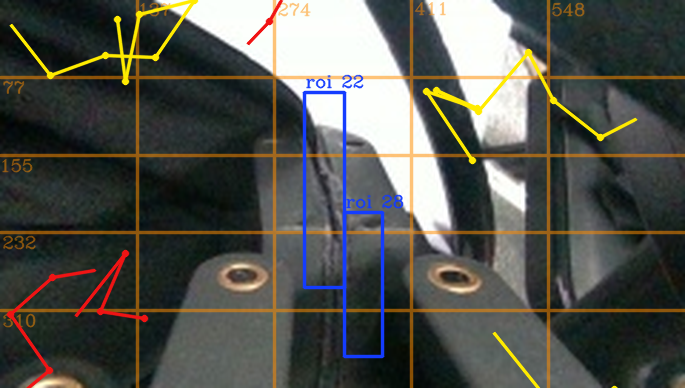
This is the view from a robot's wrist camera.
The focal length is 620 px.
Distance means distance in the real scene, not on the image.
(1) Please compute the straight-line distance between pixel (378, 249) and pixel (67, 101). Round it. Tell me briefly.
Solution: It's about 7 centimetres.
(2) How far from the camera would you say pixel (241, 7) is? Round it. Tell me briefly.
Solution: I'd estimate 16 centimetres.
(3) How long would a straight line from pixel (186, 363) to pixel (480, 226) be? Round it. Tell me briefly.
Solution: Estimated: 9 centimetres.
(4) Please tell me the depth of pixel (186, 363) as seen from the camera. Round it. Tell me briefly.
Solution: It's 6 centimetres away.
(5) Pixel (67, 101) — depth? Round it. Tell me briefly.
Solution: I'd estimate 12 centimetres.
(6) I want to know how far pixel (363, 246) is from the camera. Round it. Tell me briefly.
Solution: 9 centimetres.
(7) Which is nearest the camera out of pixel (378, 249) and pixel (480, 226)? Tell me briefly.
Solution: Pixel (378, 249) is nearer.
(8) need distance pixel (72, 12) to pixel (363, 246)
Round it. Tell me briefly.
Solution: Around 8 centimetres, point to point.
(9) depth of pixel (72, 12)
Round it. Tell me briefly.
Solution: 11 centimetres.
